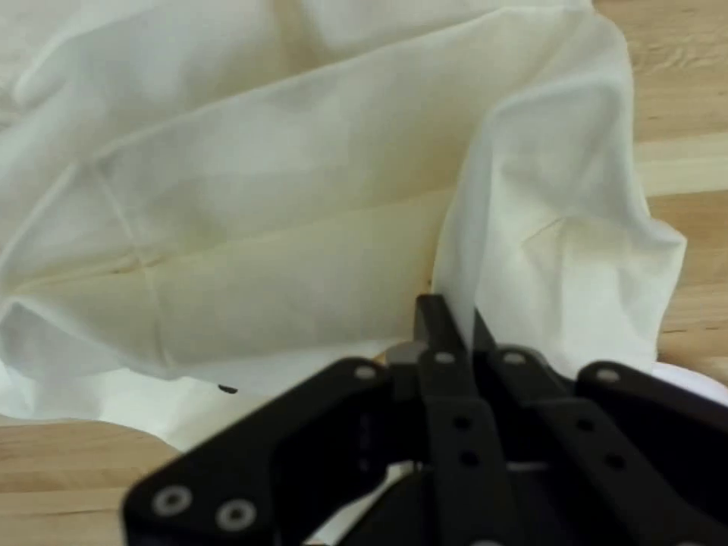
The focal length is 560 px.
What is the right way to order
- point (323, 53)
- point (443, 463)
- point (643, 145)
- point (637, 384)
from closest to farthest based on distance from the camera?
1. point (443, 463)
2. point (637, 384)
3. point (323, 53)
4. point (643, 145)

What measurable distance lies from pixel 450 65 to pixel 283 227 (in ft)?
0.26

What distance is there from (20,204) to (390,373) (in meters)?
0.16

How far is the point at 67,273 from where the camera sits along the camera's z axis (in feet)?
0.67

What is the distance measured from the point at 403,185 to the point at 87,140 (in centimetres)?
11.6

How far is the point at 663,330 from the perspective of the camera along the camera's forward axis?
28.3 cm

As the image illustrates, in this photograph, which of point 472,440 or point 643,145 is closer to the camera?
point 472,440

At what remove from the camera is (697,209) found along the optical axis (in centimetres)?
23.8

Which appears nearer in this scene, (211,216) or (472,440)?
(472,440)

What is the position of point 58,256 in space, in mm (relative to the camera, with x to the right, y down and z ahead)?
(-112, -6, 201)

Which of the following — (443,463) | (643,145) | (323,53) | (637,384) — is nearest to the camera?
(443,463)

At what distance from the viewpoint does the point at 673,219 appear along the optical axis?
240 millimetres

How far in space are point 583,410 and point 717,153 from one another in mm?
171

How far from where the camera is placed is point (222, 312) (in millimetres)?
201

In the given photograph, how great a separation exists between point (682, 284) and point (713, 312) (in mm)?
28

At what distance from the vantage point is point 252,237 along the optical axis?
0.670 feet

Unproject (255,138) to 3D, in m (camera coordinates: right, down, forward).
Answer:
(-0.038, -0.047, 0.192)

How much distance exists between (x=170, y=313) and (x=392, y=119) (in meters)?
0.10

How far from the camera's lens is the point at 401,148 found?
194mm

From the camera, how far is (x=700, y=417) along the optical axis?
0.11 m

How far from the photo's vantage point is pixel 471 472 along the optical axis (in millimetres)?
84

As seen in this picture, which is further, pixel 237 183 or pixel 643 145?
pixel 643 145

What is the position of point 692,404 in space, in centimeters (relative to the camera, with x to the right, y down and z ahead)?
(6.5, 2.6, 11.1)
